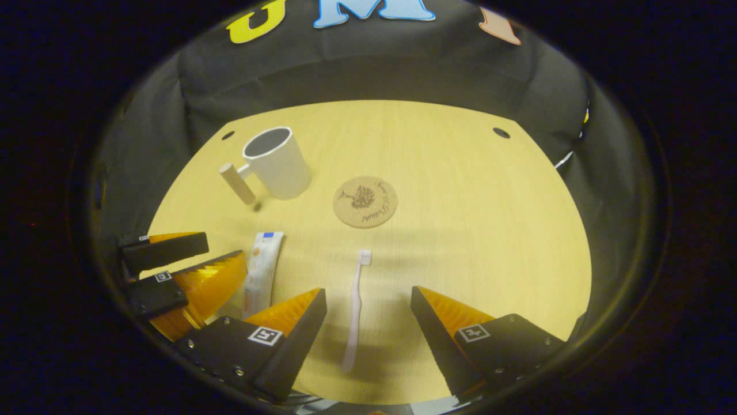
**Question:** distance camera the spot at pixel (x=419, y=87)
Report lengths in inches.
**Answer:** 16.4

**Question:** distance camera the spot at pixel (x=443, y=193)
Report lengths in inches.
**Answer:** 9.8

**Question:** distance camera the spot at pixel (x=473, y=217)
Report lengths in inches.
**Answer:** 8.9

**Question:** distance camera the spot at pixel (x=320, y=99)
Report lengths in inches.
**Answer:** 20.2

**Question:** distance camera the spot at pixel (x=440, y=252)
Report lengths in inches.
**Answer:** 8.1

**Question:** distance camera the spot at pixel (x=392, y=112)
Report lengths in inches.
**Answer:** 15.9

